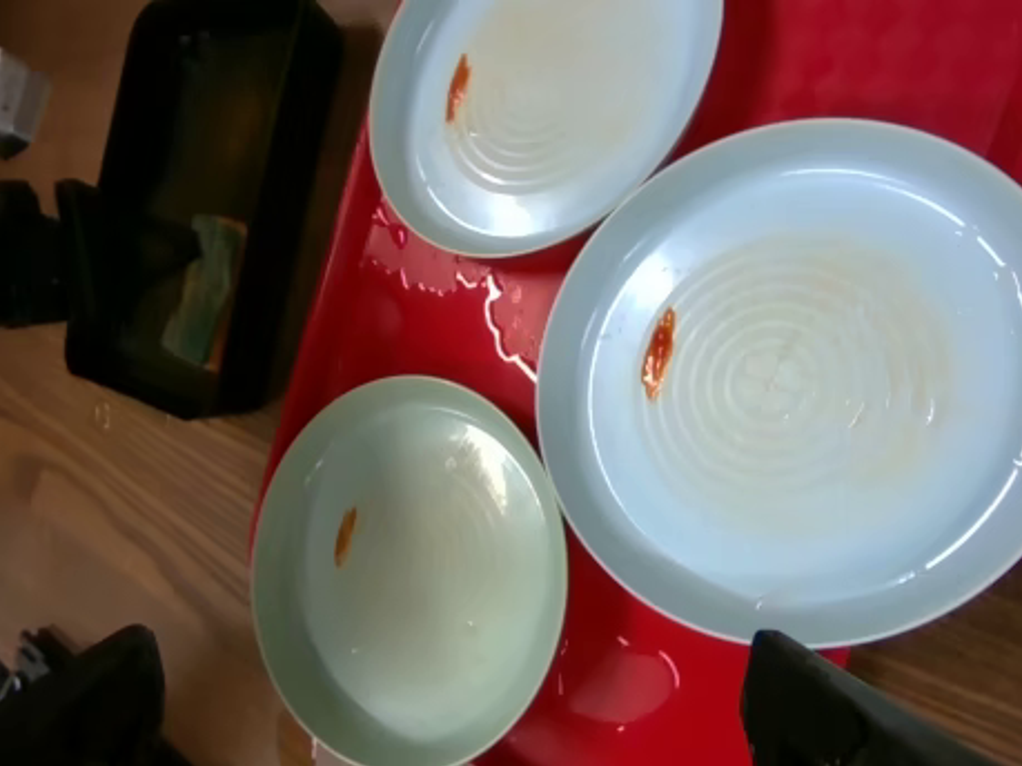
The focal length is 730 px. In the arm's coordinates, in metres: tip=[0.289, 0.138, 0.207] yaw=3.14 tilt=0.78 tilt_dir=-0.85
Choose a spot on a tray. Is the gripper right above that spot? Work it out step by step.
Tray: pixel (951, 67)
Spot straight below the gripper: (762, 552)
Offset right in the picture ≈ 0.071 m
Offset up in the picture ≈ 0.171 m
Picture right, in the arm's axes = (cos(yaw), sin(yaw)) = (cos(3.14), sin(3.14)) = (-1.000, 0.002)
Picture up, in the arm's axes = (-sin(yaw), cos(yaw)) = (-0.002, -1.000)
Move = offset right × picture right + offset up × picture up = 0.071 × (-1.000, 0.002) + 0.171 × (-0.002, -1.000) = (-0.071, -0.171) m
Target = tip + move = (0.289, 0.138) + (-0.071, -0.171) = (0.218, -0.033) m
Length of the move = √((-0.071)² + (-0.171)²) = 0.185 m
Lined up (within 0.02 m)? 0.185 ≥ 0.02, so no
